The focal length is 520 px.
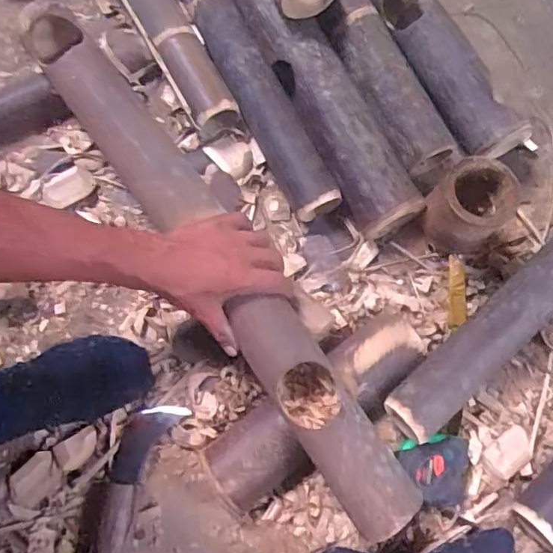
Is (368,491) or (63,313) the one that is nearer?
(368,491)

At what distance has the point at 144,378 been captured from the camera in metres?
0.637

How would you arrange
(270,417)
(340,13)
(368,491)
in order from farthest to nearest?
(340,13)
(270,417)
(368,491)

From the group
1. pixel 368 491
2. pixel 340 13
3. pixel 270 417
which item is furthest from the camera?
pixel 340 13

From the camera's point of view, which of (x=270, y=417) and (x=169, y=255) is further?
(x=270, y=417)

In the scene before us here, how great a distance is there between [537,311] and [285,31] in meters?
0.464

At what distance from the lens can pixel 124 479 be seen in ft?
1.976

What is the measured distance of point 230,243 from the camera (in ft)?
1.790

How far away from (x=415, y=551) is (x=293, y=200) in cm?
43.7

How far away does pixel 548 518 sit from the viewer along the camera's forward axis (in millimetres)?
542

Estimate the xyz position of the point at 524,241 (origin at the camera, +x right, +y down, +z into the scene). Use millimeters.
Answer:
(331, -47, 669)

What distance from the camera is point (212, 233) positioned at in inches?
21.25

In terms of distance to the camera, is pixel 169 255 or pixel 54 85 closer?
pixel 169 255

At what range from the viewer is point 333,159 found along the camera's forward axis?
2.058ft

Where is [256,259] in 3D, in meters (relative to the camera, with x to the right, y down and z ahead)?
(-0.021, -0.019, 0.555)

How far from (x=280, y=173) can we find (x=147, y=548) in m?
0.472

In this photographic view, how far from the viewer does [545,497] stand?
557 millimetres

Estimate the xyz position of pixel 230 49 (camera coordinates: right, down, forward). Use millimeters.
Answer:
(-61, -300, 672)

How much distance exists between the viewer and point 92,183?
0.693 metres

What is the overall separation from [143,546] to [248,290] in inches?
12.52

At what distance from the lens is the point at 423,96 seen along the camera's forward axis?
61.5 cm

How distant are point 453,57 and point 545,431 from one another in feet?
1.558

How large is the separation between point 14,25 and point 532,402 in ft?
2.784
